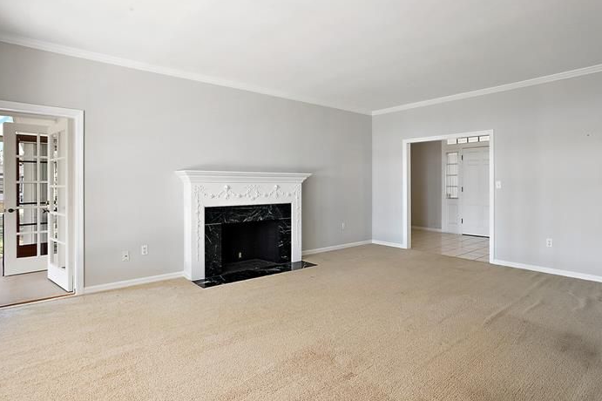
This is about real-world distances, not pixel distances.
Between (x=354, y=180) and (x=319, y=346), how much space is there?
14.3 ft

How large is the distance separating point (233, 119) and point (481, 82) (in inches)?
139

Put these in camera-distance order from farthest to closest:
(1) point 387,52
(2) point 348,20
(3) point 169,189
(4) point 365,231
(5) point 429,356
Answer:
1. (4) point 365,231
2. (3) point 169,189
3. (1) point 387,52
4. (2) point 348,20
5. (5) point 429,356

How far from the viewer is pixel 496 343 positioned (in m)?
2.52

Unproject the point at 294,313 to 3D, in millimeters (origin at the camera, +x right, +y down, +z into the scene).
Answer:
(-60, 1051, 3227)

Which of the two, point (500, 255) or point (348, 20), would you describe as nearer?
point (348, 20)

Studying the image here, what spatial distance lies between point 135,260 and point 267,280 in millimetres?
1579

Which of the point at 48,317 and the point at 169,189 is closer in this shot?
the point at 48,317

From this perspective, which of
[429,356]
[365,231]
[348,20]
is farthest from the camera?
[365,231]

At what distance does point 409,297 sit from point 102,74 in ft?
13.7

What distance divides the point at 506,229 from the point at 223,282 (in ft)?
13.3

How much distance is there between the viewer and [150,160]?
4.29 metres

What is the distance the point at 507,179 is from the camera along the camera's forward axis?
16.2ft

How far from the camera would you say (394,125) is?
6475mm

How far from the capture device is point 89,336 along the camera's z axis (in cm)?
282

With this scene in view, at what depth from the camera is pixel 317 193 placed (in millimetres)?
6059

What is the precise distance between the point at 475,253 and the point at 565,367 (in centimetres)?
403

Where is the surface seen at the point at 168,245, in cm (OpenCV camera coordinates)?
(-167, 57, 446)

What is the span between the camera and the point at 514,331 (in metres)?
2.73

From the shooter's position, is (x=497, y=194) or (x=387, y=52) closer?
(x=387, y=52)

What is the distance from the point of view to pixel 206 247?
451 cm

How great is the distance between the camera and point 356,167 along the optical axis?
260 inches

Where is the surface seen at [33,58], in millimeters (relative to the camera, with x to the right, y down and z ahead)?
(-2687, -1427, 3614)
